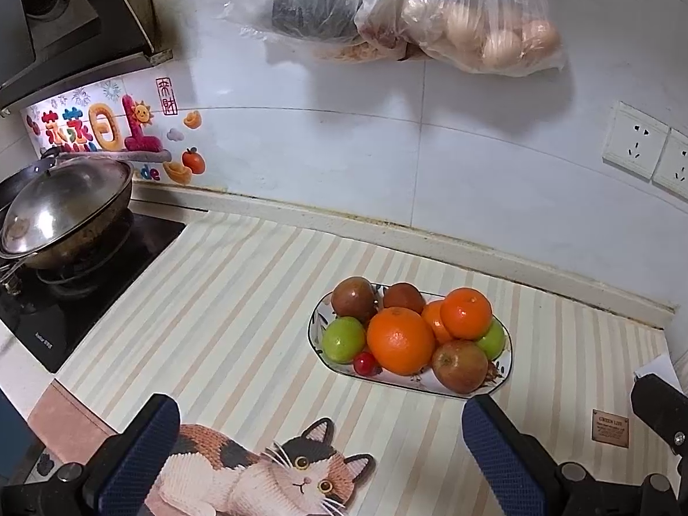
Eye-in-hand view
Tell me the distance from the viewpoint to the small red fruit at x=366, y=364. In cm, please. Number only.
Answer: 42.3
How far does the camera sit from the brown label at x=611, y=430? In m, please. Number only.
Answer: 0.352
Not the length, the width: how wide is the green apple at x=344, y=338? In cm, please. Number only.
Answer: 6.0
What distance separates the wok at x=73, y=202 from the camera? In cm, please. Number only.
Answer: 50.5
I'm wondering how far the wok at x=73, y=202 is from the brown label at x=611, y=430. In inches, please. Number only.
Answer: 36.9
